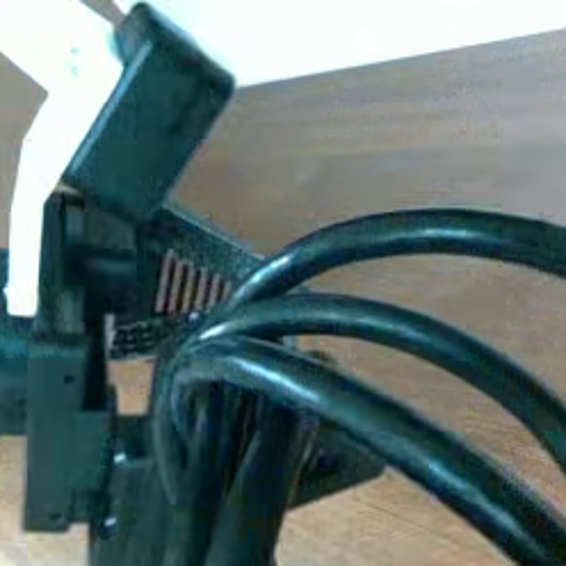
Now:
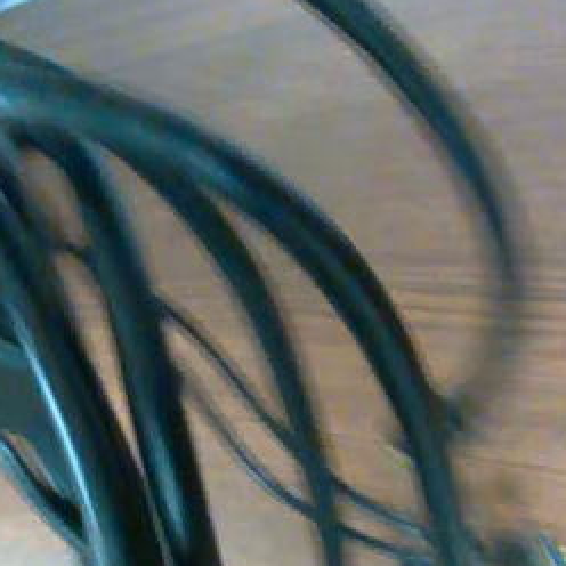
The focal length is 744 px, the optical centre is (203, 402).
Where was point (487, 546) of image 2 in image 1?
out of view
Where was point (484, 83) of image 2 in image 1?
out of view
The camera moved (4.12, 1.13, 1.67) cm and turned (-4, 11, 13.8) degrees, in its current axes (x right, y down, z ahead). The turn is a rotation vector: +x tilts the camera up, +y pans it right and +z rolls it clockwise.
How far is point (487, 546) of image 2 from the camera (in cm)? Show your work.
Match in image 1: out of view, so can't triangulate
Estimated depth ~ 34.5 cm
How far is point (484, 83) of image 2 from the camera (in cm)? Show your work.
Match in image 1: out of view, so can't triangulate
Estimated depth ~ 45.0 cm
